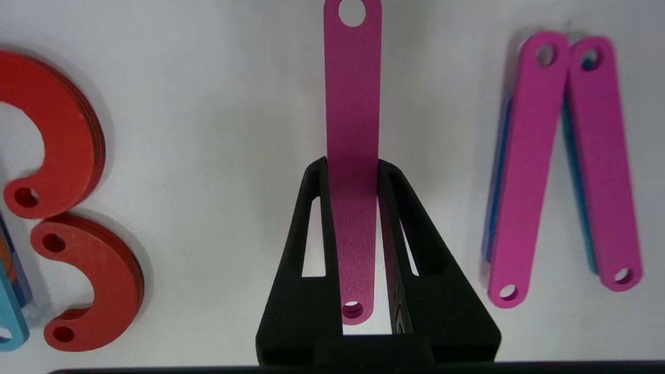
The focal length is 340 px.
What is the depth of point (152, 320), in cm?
17.4
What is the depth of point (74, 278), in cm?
16.5
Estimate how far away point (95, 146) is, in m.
0.142
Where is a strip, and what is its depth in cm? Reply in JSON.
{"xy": [351, 78], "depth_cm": 10.7}
